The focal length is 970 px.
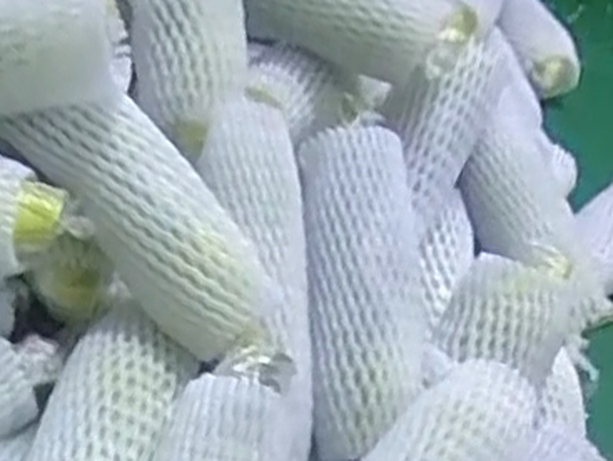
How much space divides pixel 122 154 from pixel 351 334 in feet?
0.535

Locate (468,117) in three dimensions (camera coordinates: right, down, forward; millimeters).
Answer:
(110, -76, 700)

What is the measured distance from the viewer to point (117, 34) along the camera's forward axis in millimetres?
513

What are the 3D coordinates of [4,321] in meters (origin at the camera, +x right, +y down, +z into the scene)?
(-0.169, 0.050, 0.527)

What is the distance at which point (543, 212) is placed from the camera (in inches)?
28.84

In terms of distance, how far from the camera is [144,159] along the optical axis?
0.515 metres

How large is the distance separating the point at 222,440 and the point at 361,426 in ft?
0.432

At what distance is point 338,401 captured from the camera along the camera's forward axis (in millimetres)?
547

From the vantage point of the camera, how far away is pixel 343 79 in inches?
26.67

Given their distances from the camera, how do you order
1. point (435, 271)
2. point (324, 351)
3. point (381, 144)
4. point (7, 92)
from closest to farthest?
point (7, 92) → point (324, 351) → point (381, 144) → point (435, 271)

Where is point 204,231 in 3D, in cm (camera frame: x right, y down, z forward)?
(-5.3, 0.0, 50.2)

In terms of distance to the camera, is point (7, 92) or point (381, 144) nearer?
point (7, 92)

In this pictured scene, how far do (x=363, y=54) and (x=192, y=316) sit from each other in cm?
23.6

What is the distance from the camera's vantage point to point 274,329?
1.764 ft

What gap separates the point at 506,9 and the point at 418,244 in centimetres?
46.2

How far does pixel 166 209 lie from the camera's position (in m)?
0.501

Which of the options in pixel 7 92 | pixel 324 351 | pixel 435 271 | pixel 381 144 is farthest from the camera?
pixel 435 271

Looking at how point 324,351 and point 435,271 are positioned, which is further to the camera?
point 435,271

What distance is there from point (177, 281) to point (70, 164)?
8.8cm

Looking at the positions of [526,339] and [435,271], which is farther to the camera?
[435,271]

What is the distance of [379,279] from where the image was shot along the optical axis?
22.48 inches

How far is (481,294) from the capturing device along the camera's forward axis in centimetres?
59.4

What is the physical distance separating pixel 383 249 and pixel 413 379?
0.079 metres
